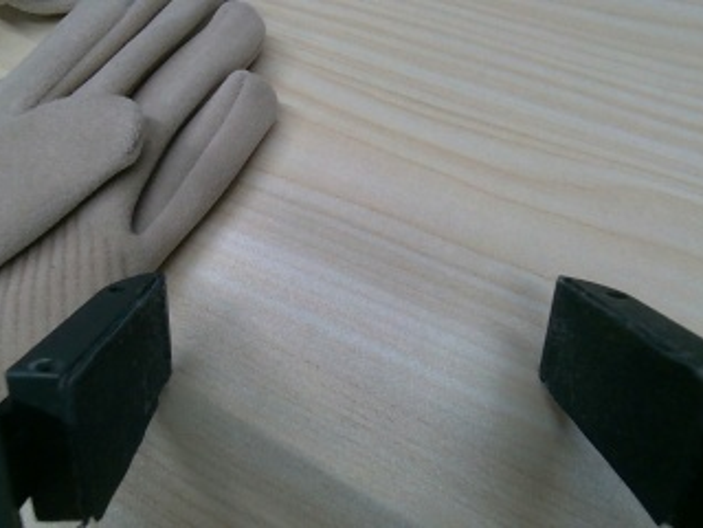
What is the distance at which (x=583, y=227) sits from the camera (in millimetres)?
130

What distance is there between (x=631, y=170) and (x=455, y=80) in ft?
0.187

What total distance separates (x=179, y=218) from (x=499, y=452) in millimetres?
90

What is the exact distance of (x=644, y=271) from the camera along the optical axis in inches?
4.89

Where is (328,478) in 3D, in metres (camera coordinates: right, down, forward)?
(-0.005, 0.043, 0.096)

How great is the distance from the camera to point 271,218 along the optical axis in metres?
0.124

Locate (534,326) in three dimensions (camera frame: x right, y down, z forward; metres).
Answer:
(0.042, 0.015, 0.116)

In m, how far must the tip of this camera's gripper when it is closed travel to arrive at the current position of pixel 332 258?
0.011

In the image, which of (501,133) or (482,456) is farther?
(501,133)

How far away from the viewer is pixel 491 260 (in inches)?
4.85

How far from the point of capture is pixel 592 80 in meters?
0.157

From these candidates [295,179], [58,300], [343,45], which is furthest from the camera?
[343,45]

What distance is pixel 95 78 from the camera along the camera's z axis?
119mm

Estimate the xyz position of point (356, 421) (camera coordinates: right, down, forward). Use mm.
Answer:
(1, 33, 102)

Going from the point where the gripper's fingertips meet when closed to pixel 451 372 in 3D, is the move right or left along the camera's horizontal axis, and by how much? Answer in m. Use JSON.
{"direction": "right", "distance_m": 0.023}

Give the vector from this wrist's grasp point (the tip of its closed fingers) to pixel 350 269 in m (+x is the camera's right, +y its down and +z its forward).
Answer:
(0.001, -0.005, 0.007)

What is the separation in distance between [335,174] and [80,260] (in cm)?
7.0

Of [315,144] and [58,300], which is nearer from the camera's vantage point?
[58,300]

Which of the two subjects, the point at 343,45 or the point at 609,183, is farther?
the point at 343,45

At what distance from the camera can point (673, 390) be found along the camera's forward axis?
6.5 centimetres

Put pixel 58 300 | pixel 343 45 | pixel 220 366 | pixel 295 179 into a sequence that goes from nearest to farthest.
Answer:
1. pixel 58 300
2. pixel 220 366
3. pixel 295 179
4. pixel 343 45

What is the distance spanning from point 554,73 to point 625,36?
0.032 m

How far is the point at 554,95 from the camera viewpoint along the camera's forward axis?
0.153 meters

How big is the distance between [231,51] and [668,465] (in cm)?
13.5

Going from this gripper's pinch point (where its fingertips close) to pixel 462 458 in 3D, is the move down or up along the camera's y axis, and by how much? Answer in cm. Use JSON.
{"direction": "down", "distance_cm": 3.4}

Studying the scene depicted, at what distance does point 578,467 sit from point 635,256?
5.6 centimetres

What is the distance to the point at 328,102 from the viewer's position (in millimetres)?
146
